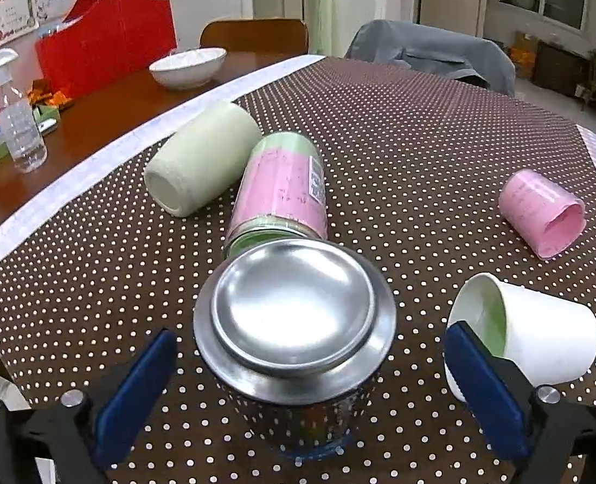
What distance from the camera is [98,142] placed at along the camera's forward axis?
0.449 m

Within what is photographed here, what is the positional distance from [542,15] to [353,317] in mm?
5203

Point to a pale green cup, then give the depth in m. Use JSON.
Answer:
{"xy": [202, 159], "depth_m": 0.274}

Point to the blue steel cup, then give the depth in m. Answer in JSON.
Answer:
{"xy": [294, 332], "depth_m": 0.090}

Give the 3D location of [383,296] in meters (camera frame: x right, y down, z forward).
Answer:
(0.026, 0.017, 0.099)

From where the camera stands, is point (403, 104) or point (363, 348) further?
point (403, 104)

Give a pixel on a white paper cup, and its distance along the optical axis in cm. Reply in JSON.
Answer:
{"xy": [525, 332], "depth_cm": 13.1}

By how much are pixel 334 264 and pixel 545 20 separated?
518.8cm

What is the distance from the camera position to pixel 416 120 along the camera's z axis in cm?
44.3

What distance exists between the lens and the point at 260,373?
8.5 cm

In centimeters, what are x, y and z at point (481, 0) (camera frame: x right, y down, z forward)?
(187.6, -248.7, 238.4)

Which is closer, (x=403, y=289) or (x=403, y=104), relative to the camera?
(x=403, y=289)

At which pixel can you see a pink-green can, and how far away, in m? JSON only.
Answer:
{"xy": [281, 191], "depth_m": 0.218}

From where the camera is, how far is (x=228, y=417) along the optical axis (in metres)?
0.172

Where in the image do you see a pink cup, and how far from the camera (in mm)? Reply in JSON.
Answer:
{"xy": [541, 212], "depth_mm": 225}

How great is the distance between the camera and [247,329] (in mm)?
91

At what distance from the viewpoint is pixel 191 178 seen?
266 millimetres

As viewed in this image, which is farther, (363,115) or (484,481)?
(363,115)

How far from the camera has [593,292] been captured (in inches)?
8.25

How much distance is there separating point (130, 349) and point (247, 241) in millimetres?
111

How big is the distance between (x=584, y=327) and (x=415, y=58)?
0.900 meters

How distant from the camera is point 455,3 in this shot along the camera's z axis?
2564mm
